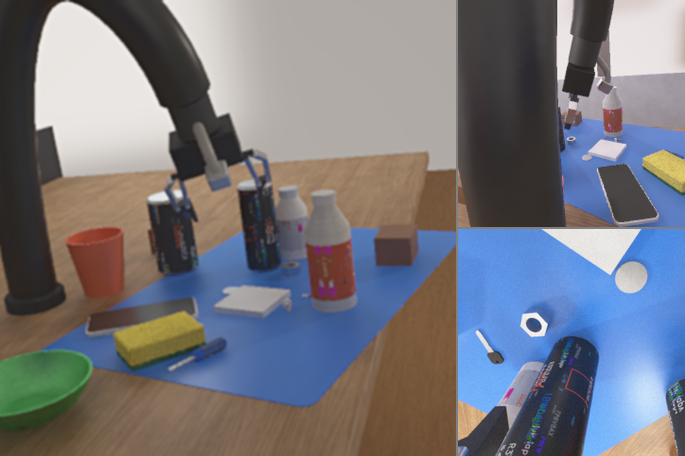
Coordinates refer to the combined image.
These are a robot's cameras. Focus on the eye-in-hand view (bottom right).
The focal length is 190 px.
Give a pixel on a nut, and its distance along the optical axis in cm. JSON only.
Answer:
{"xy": [533, 327], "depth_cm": 20.3}

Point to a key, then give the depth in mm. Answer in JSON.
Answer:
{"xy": [491, 353], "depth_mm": 245}

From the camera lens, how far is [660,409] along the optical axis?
239 mm

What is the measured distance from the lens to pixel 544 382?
0.150m

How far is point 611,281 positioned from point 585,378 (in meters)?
0.085

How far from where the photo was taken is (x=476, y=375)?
28.1 cm

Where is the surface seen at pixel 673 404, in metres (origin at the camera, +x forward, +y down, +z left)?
(0.191, 0.062, -0.103)

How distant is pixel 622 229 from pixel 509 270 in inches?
4.12

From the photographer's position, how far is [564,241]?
148mm

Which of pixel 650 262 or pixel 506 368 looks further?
pixel 506 368

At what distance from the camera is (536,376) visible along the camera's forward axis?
0.721 ft

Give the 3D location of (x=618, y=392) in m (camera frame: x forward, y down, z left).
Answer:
(0.238, 0.063, -0.059)

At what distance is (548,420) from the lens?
12.1 cm

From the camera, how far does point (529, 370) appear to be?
0.744 feet

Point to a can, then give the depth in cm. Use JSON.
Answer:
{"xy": [557, 403], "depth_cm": 13.1}

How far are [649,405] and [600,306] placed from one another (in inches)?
5.68

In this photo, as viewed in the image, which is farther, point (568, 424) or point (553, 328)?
point (553, 328)

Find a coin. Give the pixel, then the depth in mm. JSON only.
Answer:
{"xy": [631, 276], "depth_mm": 156}

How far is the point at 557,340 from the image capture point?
8.14 inches

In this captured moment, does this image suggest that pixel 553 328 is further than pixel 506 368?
No

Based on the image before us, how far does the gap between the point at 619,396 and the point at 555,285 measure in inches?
6.11
